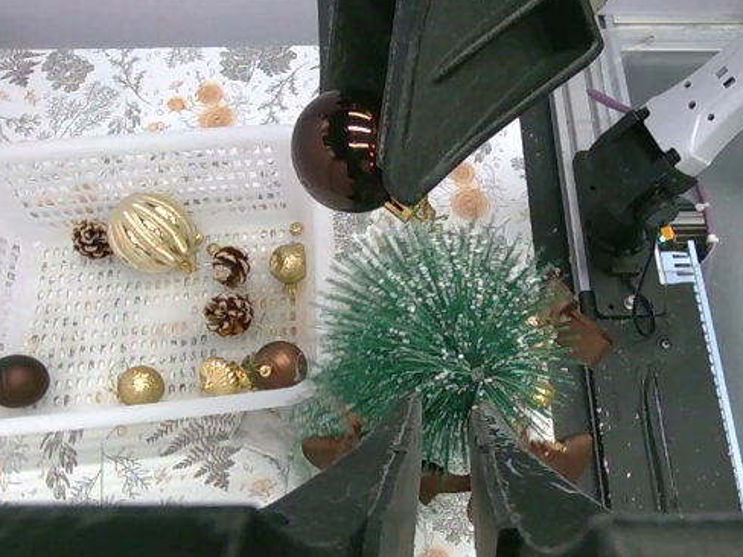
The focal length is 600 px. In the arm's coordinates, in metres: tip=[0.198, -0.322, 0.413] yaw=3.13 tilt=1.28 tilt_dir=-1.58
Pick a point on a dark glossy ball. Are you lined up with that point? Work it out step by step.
Dark glossy ball: pixel (335, 133)
Going straight down, the gripper lands at: (438, 543)
Offset right in the picture ≈ -0.033 m
Offset up in the picture ≈ 0.079 m
Picture right, in the arm's axes = (cos(yaw), sin(yaw)) = (cos(3.13), sin(3.13)) = (-1.000, 0.012)
Picture up, in the arm's axes = (-sin(yaw), cos(yaw)) = (-0.012, -1.000)
Move = offset right × picture right + offset up × picture up = -0.033 × (-1.000, 0.012) + 0.079 × (-0.012, -1.000) = (0.032, -0.079) m
Target = tip + move = (0.198, -0.322) + (0.032, -0.079) = (0.230, -0.401) m
Length of the move = √(0.032² + (-0.079)²) = 0.085 m
Lined up (within 0.02 m)? 0.085 ≥ 0.02, so no
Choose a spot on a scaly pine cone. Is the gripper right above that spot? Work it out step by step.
Scaly pine cone: pixel (227, 309)
Going straight down, the gripper lands at: (438, 543)
Offset right in the picture ≈ -0.197 m
Offset up in the picture ≈ 0.195 m
Picture right, in the arm's axes = (cos(yaw), sin(yaw)) = (cos(3.13), sin(3.13)) = (-1.000, 0.012)
Picture up, in the arm's axes = (-sin(yaw), cos(yaw)) = (-0.012, -1.000)
Move = offset right × picture right + offset up × picture up = -0.197 × (-1.000, 0.012) + 0.195 × (-0.012, -1.000) = (0.195, -0.197) m
Target = tip + move = (0.198, -0.322) + (0.195, -0.197) = (0.393, -0.519) m
Length of the move = √(0.195² + (-0.197)²) = 0.277 m
Lined up (within 0.02 m)? 0.277 ≥ 0.02, so no
